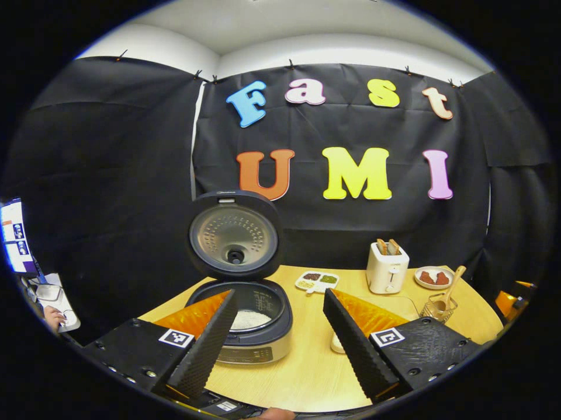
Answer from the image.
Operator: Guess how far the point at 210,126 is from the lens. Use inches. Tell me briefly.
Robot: The estimated depth of the point at 210,126 from the camera is 38.1in.
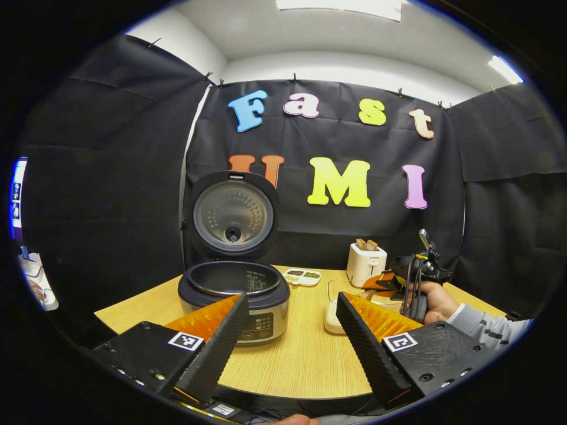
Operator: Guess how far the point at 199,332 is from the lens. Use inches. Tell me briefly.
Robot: The estimated depth of the point at 199,332 from the camera is 3.1in.
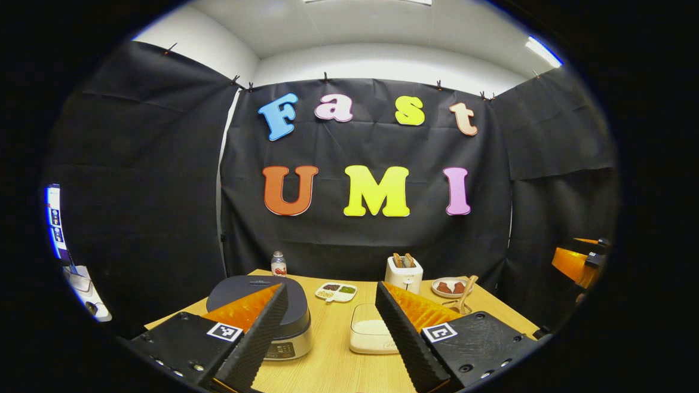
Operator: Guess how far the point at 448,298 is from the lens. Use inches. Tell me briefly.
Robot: The estimated depth of the point at 448,298 from the camera is 22.5in.
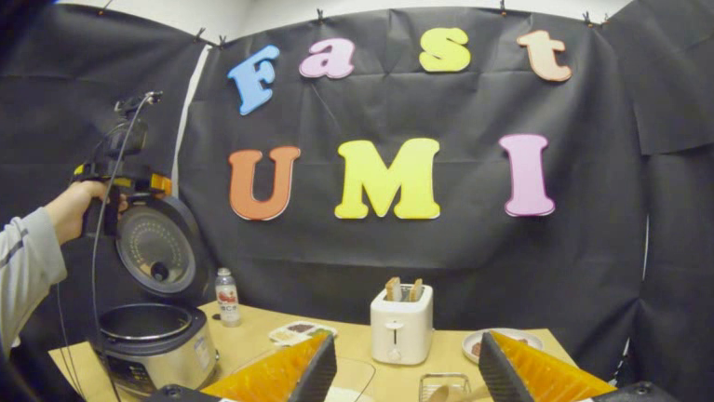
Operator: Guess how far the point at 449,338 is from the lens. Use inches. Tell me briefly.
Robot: The estimated depth of the point at 449,338 from the camera is 28.3in.
